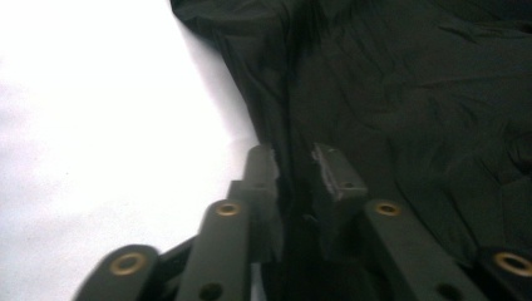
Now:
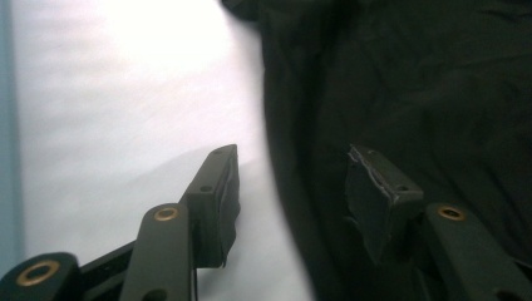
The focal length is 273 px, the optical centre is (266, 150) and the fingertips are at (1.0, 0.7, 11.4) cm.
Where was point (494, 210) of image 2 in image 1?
[454, 234]
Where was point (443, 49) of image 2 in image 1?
[406, 67]
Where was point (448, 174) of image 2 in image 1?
[412, 200]
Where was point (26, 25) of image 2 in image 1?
out of view
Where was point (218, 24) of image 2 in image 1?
[174, 36]
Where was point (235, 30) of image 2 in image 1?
[192, 44]
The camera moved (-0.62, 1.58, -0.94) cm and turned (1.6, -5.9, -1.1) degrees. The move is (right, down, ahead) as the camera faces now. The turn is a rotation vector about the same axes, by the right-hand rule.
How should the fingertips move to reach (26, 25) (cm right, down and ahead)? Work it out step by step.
In image 1: out of view, so can't triangulate
Depth by eye ≈ 13.4 cm
Right of the camera = (x - centre x) * depth / focal length = (26 - 266) * 13.4 / 273 = -11.8 cm
Down from the camera = (y - centre y) * depth / focal length = (25 - 150) * 13.4 / 273 = -6.1 cm
From the fingertips = (right, down, depth) - fingertips = (-11.8, -6.1, 13.4) - (1.0, 0.7, 11.4) = (-12.8, -6.8, 2.0) cm
Between the fingers? no
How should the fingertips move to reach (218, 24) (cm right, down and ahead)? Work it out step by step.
In image 1: (174, 36)
Lens distortion: small
With the camera's turn undone = (174, 36) rotated by (-1.6, 5.9, 1.1) degrees = (207, 46)
Parallax in y = 46 - 24 = 22 px
Pixels from centre = 46 - 150 = -104 px
Depth = (focal length * move down - pixels from centre * move ahead) / parallax = (273 * 1.58 - (-104) * (-0.94)) / 22 = (431.34 - 97.76) / 22 = 333.58 / 22 = 15.2 cm
Right of the camera = (x - centre x) * depth / focal length = (218 - 266) * 15.2 / 273 = -2.7 cm
Down from the camera = (y - centre y) * depth / focal length = (24 - 150) * 15.2 / 273 = -7.0 cm
From the fingertips = (right, down, depth) - fingertips = (-2.7, -7.0, 15.2) - (1.0, 0.7, 11.4) = (-3.7, -7.7, 3.8) cm
Between the fingers? no
